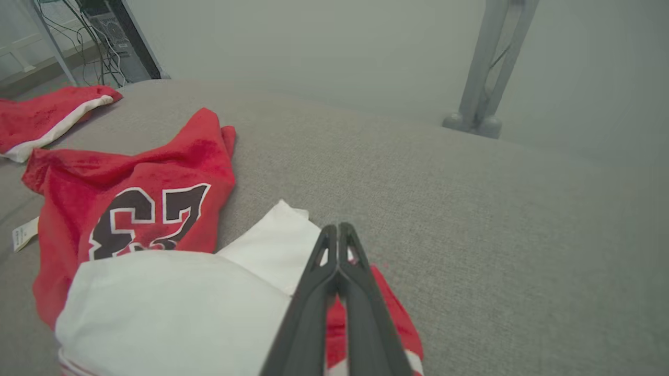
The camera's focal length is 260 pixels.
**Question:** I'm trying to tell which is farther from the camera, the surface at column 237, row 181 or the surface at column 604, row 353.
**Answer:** It would be the surface at column 237, row 181.

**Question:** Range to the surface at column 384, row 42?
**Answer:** It's about 50.3 cm away.

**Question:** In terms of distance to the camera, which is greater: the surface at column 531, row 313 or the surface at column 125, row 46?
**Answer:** The more distant is the surface at column 125, row 46.

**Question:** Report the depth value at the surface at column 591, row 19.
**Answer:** It's roughly 34.8 cm from the lens.

